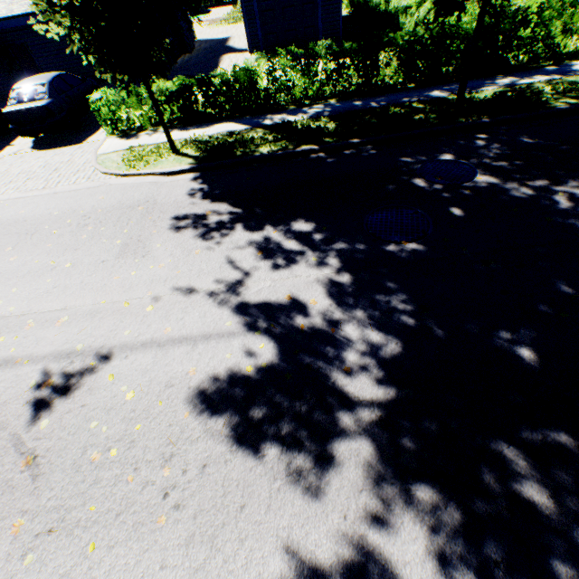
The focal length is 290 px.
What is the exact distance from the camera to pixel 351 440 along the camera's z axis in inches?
119

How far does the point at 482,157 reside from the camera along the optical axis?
6.36 meters

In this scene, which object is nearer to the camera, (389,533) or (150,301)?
(389,533)

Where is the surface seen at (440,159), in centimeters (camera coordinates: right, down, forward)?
(340, -293, 654)

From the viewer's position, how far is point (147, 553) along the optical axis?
2.62 m

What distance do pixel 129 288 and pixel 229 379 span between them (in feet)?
8.79

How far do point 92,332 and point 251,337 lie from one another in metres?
2.54

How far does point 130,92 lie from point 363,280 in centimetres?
725

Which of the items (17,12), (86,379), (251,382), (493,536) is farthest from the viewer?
(17,12)

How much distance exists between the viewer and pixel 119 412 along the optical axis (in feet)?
11.6

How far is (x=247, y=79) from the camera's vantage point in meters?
9.23

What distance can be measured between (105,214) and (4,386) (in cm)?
413

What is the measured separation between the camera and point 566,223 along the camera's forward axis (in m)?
4.70

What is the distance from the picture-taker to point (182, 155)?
27.0ft

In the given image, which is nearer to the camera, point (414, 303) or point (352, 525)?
point (352, 525)

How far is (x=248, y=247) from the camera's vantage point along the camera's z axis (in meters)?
5.32

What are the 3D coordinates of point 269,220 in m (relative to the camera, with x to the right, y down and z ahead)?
(-0.41, -1.39, 5.81)

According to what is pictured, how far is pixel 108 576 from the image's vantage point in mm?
2551

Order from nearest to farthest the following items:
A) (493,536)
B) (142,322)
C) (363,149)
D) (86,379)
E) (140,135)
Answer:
1. (493,536)
2. (86,379)
3. (142,322)
4. (363,149)
5. (140,135)

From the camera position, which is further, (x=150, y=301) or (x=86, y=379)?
(x=150, y=301)

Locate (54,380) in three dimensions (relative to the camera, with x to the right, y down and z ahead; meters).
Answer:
(-3.22, 1.25, 3.97)

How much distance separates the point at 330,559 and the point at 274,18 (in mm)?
21350

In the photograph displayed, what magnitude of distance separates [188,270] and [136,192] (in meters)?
3.67
